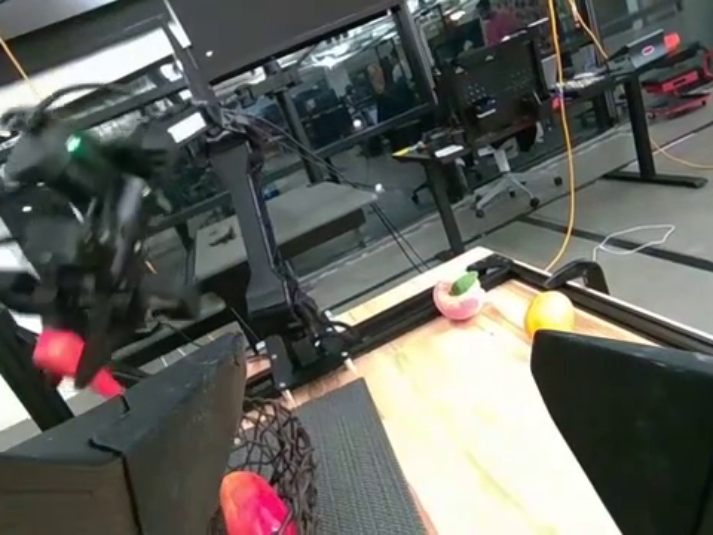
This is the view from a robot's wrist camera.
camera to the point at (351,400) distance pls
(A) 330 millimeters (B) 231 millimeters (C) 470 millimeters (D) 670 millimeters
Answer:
(D) 670 millimeters
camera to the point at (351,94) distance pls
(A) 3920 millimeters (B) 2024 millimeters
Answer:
(A) 3920 millimeters
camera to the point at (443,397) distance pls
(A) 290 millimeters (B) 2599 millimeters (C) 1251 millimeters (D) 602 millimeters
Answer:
(D) 602 millimeters
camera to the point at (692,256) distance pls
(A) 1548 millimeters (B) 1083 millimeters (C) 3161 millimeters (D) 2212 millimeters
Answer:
(D) 2212 millimeters
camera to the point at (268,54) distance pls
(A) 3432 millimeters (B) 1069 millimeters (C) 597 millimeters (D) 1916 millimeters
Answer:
(A) 3432 millimeters
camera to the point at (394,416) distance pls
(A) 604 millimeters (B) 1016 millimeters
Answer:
(A) 604 millimeters
